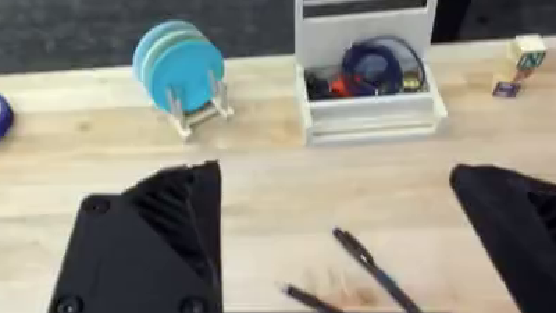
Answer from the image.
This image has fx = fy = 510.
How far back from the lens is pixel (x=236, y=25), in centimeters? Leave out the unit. 218.8
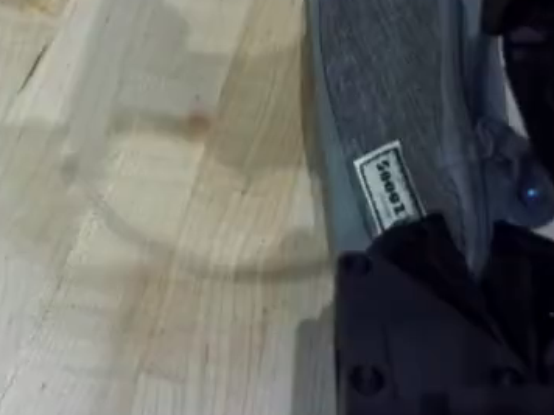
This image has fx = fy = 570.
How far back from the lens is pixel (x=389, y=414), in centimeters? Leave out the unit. 11.0
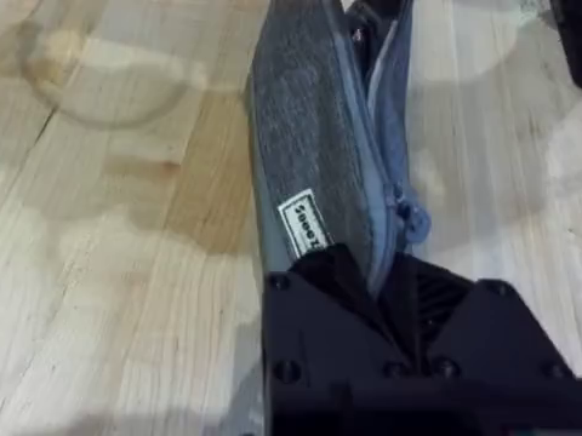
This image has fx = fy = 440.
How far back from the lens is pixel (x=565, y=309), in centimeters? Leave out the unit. 27.5
